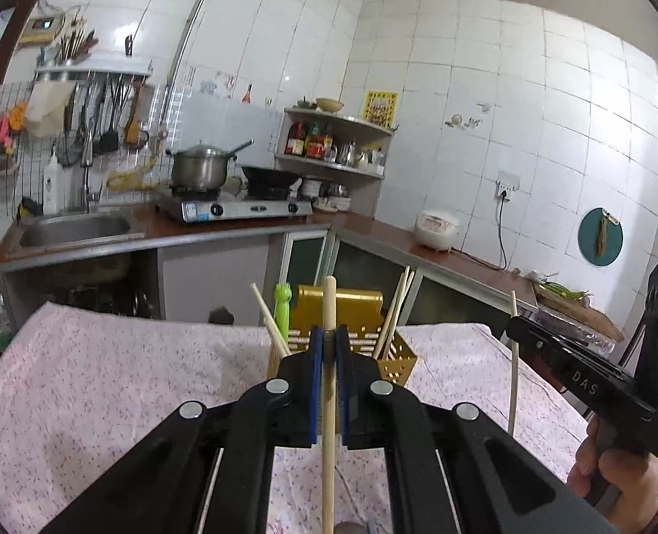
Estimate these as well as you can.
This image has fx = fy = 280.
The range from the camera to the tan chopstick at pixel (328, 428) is 10.9cm.
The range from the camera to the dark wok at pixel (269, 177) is 129.0cm.
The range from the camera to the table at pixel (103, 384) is 25.1cm.
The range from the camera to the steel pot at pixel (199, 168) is 96.8cm.
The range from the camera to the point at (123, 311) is 103.5cm.
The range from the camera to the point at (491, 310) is 105.4cm.
